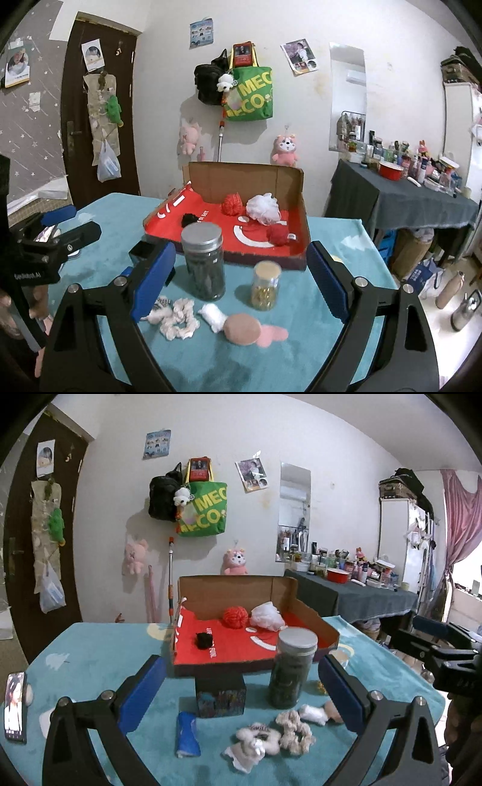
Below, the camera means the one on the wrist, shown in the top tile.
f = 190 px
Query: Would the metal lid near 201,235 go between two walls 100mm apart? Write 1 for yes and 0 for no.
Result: 1
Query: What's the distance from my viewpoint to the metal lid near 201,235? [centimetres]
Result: That's 24.1cm.
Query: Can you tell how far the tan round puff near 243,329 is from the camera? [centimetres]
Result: About 20.8cm from the camera.
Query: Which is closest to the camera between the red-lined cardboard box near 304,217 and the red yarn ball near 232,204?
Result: It looks like the red-lined cardboard box is nearer.
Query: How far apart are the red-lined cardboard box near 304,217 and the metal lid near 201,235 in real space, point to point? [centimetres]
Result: Close to 25.0cm.
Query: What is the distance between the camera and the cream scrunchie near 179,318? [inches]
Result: Roughly 8.6in from the viewpoint.
